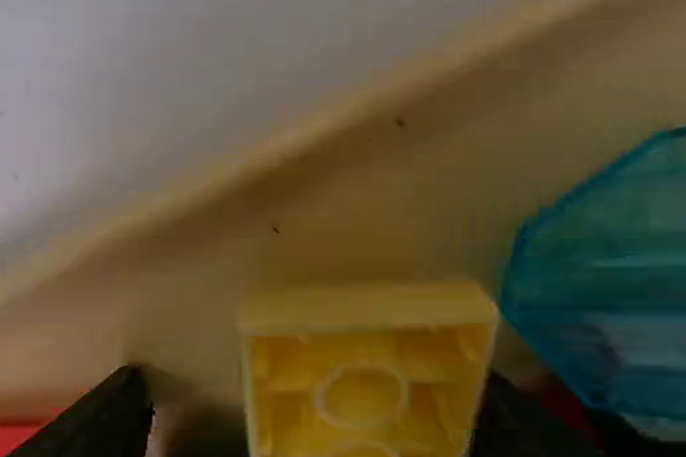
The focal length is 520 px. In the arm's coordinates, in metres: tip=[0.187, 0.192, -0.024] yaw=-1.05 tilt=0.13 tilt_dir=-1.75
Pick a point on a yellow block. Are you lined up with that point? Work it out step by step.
Yellow block: at (359, 408)
Going straight down, the gripper lands at: (300, 388)
Offset right in the image ≈ 0.007 m
Offset up in the image ≈ 0.016 m (as if seen from straight overhead; perspective puts the point's pixel below the landing spot)
Image right, in the arm's axes = (cos(yaw), sin(yaw)) = (cos(-1.05), sin(-1.05)) = (0.498, -0.867)
Image up, in the arm's axes = (-sin(yaw), cos(yaw)) = (0.867, 0.498)
Move = offset right × image right + offset up × image up = 0.007 × (0.498, -0.867) + 0.016 × (0.867, 0.498) = (0.017, 0.002) m
Goal = tip + move = (0.187, 0.192) + (0.017, 0.002) = (0.204, 0.194) m
Length of the move = √(0.017² + 0.002²) = 0.017 m
Lined up (within 0.02 m)? 0.017 < 0.02, so yes
